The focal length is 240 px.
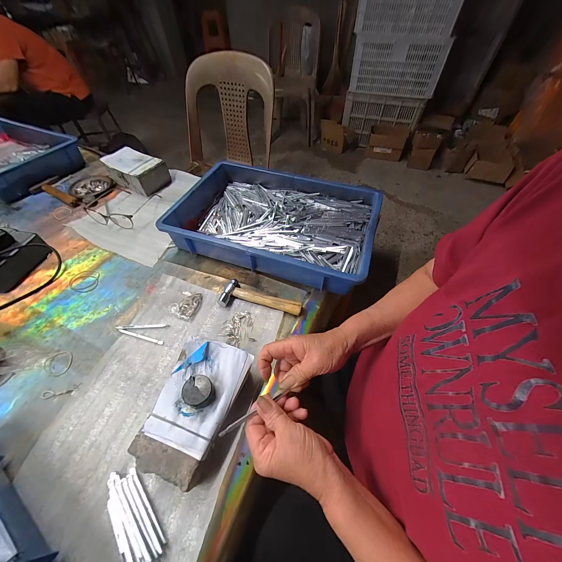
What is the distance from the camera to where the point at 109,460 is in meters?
0.313

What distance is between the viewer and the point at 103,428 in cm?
33.5

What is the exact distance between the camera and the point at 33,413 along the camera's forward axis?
347 millimetres

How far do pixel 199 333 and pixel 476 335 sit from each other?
0.385 meters

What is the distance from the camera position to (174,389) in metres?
0.330

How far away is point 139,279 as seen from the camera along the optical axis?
49.9 centimetres

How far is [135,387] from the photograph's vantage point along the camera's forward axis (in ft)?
1.209

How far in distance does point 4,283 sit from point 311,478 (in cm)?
63.2

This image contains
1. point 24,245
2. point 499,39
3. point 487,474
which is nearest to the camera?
point 487,474

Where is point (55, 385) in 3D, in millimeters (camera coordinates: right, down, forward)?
(-347, 161, 369)

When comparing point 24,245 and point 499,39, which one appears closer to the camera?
point 24,245

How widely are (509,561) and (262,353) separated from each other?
234mm

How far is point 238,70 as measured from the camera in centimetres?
76.1

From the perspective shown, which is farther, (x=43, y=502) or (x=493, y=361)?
(x=43, y=502)

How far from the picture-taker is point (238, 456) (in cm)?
32.1

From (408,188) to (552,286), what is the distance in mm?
1558

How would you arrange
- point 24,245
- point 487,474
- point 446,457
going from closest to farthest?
point 487,474
point 446,457
point 24,245

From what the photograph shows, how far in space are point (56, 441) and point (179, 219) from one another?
1.373ft

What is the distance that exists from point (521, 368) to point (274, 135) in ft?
7.670

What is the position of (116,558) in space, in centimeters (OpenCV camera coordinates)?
(-17.7, 29.9, 25.9)

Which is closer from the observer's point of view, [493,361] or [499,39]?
[493,361]

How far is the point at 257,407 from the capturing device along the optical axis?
27.3cm

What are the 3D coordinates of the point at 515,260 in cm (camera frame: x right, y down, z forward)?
(17.3, -1.5, 17.7)
